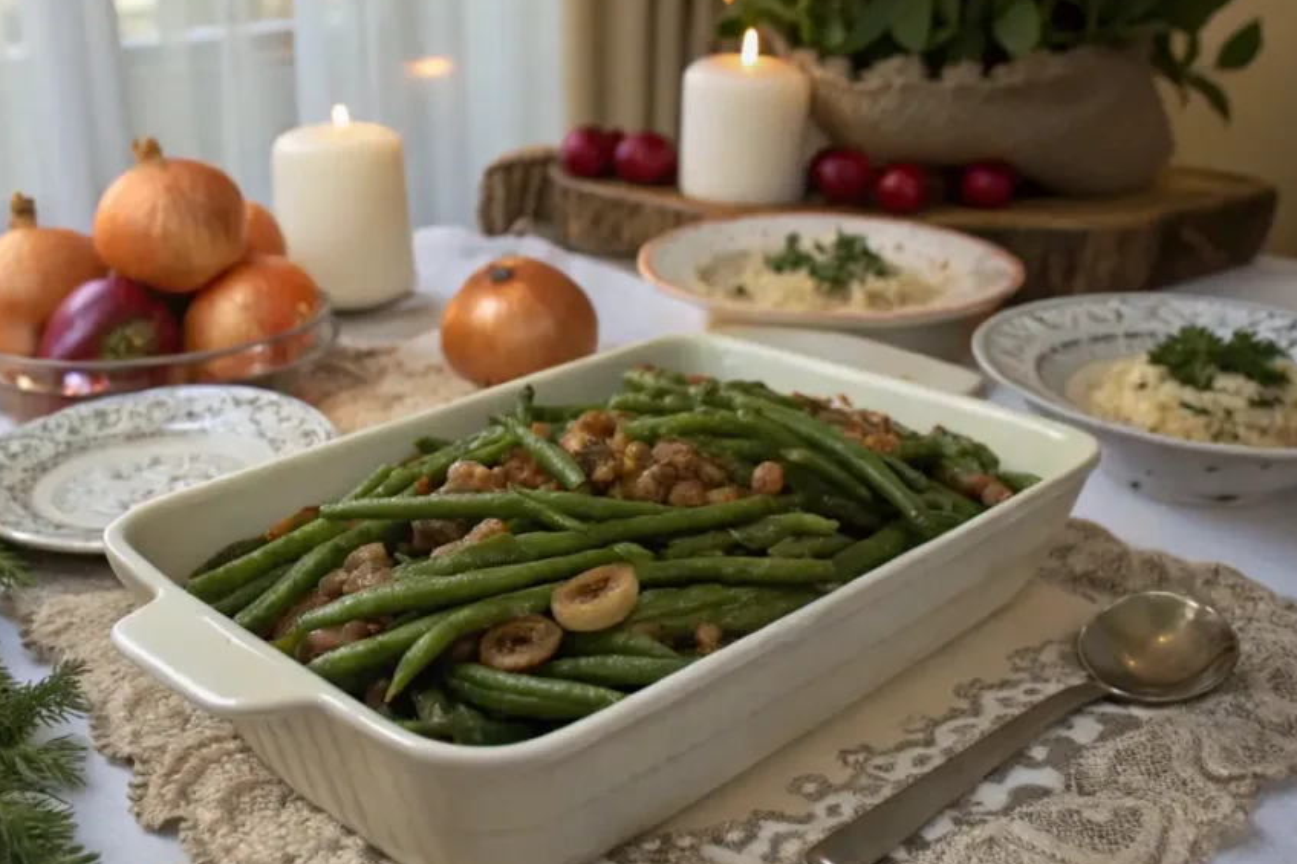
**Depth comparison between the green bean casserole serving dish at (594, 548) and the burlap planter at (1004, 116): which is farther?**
burlap planter

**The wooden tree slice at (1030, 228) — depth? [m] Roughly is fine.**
1.08

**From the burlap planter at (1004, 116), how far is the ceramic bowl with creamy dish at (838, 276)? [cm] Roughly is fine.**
18

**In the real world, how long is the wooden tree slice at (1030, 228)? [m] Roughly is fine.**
0.46

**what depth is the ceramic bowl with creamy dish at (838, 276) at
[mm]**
1004

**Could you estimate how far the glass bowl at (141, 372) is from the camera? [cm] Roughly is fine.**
93

